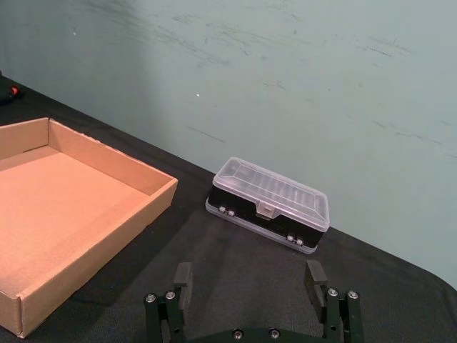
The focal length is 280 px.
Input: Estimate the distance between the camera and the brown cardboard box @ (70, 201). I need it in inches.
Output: roughly 12.0 inches
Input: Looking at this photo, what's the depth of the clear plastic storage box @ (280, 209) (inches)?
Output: roughly 13.6 inches
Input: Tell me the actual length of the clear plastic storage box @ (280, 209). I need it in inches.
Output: roughly 5.9 inches
